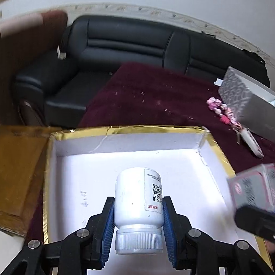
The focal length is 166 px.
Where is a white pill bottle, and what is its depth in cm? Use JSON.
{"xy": [136, 193], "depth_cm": 9.9}
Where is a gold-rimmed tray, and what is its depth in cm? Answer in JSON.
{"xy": [214, 142], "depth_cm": 23.2}
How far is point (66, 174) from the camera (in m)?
0.192
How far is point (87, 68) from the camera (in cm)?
110.3
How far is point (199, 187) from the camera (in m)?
0.222
